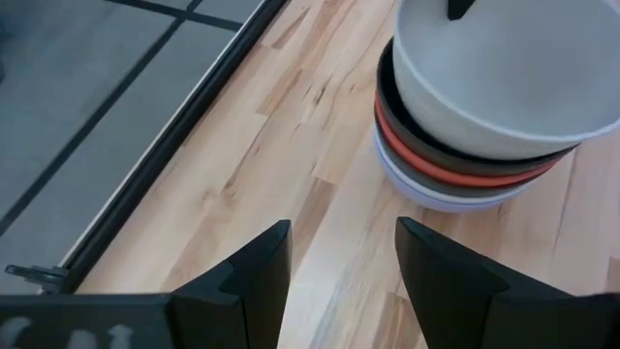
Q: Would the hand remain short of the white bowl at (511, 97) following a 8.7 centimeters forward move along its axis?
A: Yes.
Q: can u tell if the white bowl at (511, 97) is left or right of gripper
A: right
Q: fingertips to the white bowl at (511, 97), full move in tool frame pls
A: Right: 14.2 centimeters, up: 3.2 centimeters, forward: 15.1 centimeters.
